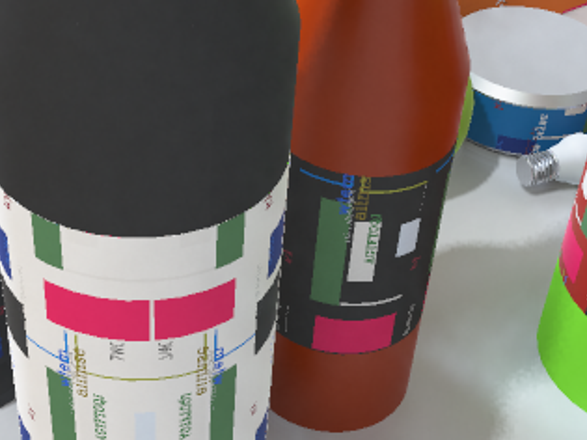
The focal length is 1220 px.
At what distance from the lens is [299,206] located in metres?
0.376

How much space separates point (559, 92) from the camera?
55.1cm

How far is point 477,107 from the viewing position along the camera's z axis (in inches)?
22.03

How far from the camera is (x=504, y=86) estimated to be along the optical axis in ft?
1.810

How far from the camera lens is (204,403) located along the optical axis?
32.2cm

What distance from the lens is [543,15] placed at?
603 millimetres

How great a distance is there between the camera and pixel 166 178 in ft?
0.885

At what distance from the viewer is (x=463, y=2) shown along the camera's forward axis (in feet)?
2.029
